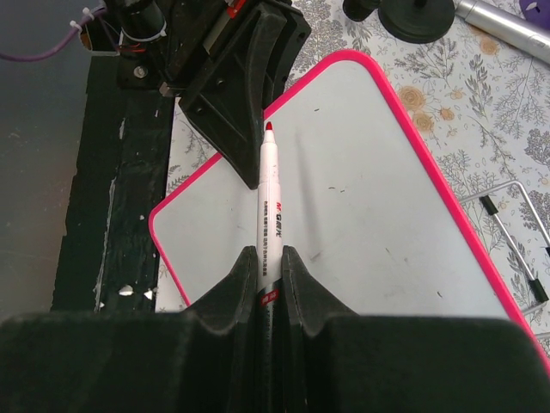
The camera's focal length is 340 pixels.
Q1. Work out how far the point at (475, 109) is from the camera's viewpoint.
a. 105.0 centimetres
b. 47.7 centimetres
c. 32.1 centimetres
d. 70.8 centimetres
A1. b

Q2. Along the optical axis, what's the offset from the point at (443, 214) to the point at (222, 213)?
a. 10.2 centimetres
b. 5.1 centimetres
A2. a

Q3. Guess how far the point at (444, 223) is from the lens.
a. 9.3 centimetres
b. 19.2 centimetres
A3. b

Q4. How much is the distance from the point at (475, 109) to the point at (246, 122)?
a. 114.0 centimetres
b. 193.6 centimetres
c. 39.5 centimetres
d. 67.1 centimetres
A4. c

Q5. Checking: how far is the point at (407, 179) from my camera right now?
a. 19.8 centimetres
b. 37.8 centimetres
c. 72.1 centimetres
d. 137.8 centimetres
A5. a

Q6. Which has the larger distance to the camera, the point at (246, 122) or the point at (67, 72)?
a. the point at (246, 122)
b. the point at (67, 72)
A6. b

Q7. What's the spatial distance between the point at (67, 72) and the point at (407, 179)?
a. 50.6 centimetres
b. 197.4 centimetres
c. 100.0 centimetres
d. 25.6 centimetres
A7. a

